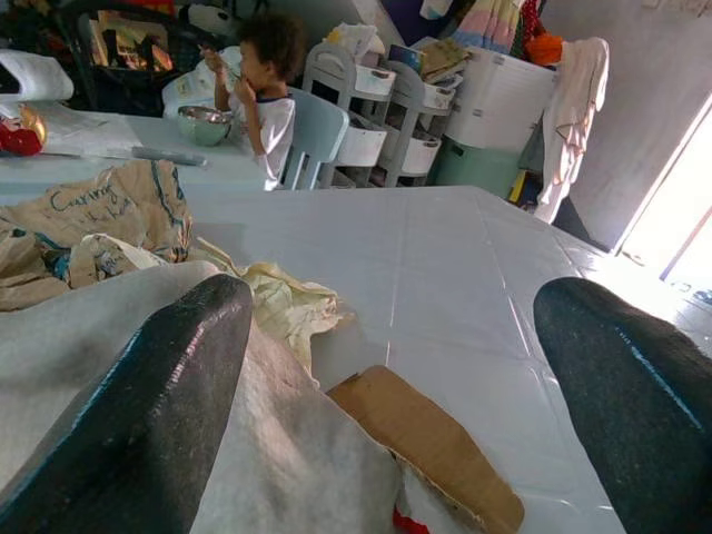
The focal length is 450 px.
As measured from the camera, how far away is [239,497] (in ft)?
0.491

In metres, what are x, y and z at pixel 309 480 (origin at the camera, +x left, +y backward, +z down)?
(0.017, -0.167, 0.082)

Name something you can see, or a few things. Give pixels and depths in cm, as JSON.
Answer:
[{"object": "cardboard scrap", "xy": [428, 446], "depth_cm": 21.3}]

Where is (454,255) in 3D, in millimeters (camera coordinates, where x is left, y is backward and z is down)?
(-105, -475, -3)

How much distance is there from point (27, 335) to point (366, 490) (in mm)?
128

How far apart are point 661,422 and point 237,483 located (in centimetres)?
13.1

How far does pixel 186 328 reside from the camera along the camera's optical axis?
0.239ft

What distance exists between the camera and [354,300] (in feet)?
1.106

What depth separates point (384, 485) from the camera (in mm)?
180

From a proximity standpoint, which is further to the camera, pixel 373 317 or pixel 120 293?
pixel 373 317

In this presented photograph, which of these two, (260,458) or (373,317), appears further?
(373,317)

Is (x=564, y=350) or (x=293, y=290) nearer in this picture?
(x=564, y=350)

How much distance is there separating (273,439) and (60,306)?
0.274 ft

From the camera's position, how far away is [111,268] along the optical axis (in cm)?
21.1

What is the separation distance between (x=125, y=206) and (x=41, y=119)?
2.915 ft

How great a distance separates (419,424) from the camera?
0.223m

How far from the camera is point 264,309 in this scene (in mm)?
254

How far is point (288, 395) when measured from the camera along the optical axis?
183mm
